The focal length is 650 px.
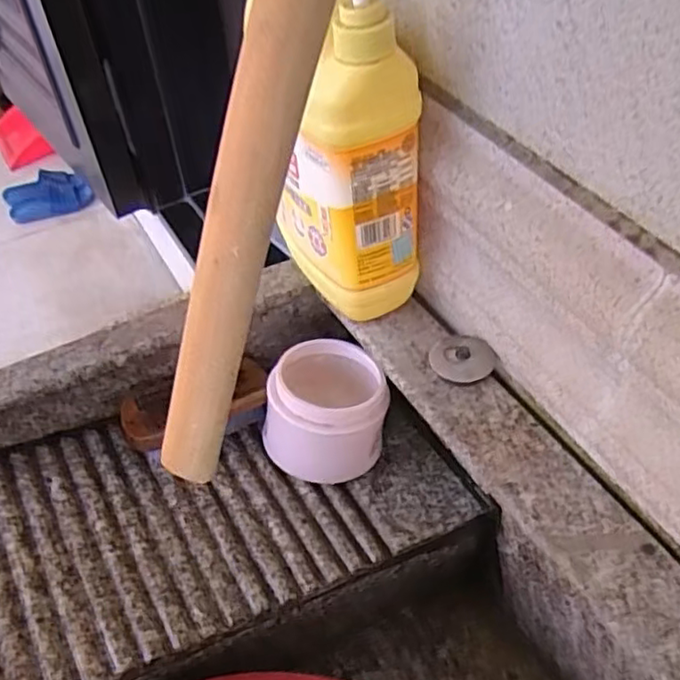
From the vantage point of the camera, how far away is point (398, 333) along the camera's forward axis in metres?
0.515

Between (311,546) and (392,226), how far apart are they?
23.7 centimetres

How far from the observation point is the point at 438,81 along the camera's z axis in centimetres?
44.5

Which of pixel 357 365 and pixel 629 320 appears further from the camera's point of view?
pixel 357 365

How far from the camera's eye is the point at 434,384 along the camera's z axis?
1.552ft

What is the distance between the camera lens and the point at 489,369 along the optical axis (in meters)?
0.472

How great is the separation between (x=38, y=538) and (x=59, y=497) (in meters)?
0.039

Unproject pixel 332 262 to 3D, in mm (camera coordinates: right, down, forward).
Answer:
(-6, -49, 477)

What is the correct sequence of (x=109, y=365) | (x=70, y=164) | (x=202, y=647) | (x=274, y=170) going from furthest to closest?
(x=70, y=164) > (x=109, y=365) > (x=202, y=647) > (x=274, y=170)

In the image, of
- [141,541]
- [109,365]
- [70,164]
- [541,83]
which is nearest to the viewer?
[541,83]

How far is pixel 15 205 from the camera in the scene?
2044 mm

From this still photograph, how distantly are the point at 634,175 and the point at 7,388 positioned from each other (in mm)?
428

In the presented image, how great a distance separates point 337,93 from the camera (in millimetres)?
400

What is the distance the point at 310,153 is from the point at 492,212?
0.386 feet

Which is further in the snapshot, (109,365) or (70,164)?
(70,164)

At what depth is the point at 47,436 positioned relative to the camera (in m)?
0.524

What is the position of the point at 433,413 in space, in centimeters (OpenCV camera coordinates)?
(6.5, 5.6, 45.4)

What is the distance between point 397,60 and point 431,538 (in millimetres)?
325

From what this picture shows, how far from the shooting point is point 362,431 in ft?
1.611

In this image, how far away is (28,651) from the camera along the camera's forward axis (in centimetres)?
38.5

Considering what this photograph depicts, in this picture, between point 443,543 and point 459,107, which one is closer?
point 459,107

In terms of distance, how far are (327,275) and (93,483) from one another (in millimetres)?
244

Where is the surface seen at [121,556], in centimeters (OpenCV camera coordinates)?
(-16.0, 16.0, 44.6)
